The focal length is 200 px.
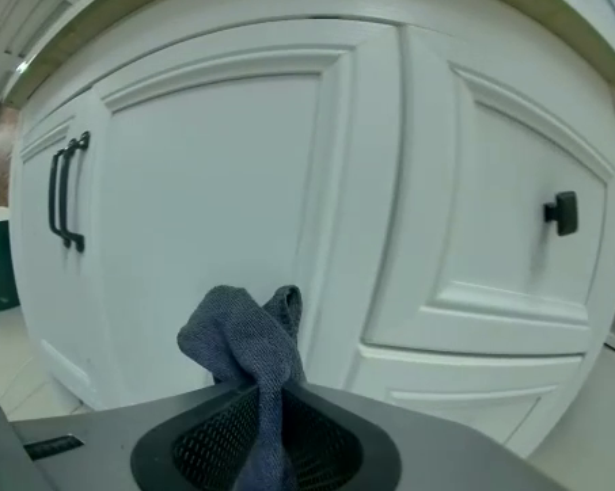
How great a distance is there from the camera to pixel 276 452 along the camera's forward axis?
73 millimetres

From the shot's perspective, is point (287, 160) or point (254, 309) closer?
point (254, 309)

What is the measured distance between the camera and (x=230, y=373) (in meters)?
0.087

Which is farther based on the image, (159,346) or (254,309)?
(159,346)

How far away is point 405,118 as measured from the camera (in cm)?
12.1

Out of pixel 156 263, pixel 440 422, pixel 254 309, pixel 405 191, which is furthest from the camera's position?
pixel 156 263

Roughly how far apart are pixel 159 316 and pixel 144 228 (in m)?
0.087

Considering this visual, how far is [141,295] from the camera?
157 mm

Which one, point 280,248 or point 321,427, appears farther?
point 280,248

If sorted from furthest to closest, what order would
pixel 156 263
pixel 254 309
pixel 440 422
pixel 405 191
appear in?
pixel 156 263 > pixel 405 191 > pixel 254 309 > pixel 440 422

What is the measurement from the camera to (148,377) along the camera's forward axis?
0.549 ft

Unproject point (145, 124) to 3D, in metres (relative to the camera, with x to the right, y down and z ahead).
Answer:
(-0.138, -0.117, 0.140)

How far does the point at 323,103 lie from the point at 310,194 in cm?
6.3

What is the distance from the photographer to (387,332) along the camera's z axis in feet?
0.465

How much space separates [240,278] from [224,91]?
0.484ft

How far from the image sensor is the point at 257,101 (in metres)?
0.134

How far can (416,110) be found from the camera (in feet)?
0.392

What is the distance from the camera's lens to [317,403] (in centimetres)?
7.0

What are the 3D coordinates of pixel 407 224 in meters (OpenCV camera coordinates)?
(0.065, -0.015, 0.131)

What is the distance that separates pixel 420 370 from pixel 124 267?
28.9 centimetres

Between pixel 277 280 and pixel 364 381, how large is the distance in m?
0.110

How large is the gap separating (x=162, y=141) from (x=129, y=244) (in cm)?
10.1

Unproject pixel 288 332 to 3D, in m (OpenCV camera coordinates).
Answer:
(-0.009, 0.047, 0.103)
